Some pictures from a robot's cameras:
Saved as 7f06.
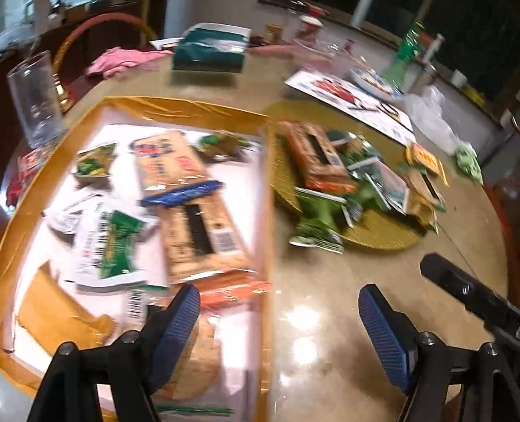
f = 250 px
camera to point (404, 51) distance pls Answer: Approx. 60.5 cm.
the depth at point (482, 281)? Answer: Approx. 29.0 cm.
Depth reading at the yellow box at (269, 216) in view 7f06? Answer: Approx. 19.0 cm.
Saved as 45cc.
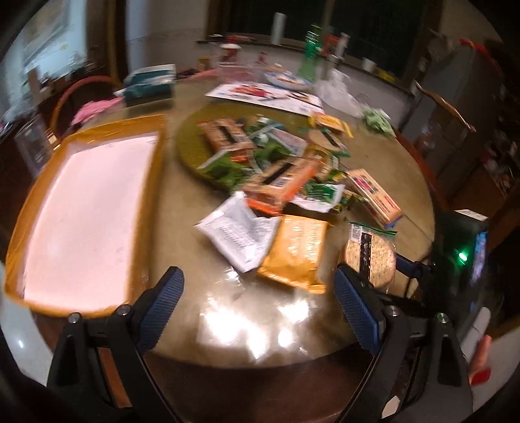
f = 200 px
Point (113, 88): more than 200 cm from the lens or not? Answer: Nope.
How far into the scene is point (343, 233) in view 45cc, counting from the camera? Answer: Approx. 27.2 cm.
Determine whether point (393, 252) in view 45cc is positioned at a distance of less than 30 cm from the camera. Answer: Yep.
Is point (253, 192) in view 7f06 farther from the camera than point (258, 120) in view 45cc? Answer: Nope.
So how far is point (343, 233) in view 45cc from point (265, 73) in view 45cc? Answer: Approx. 63.9 cm.
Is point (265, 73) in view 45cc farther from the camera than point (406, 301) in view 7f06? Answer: Yep.
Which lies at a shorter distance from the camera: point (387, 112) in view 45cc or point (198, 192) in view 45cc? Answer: Point (198, 192) in view 45cc.
